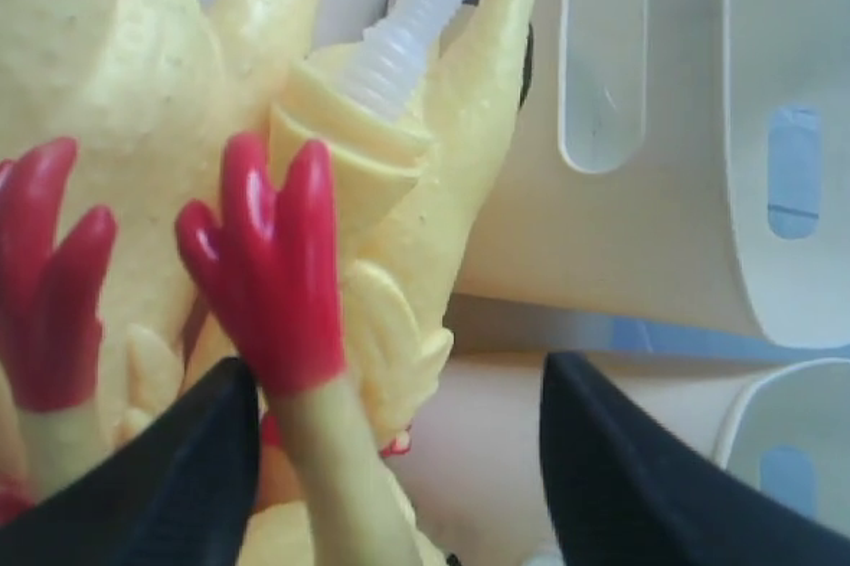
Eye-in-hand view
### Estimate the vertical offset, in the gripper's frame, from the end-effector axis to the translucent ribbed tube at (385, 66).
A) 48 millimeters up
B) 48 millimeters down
A)

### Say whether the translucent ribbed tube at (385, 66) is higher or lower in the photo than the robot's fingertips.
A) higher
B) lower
A)

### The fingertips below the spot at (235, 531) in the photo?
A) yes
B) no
B)

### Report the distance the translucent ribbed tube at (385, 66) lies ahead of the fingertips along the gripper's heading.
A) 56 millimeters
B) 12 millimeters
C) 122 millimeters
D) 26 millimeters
A)

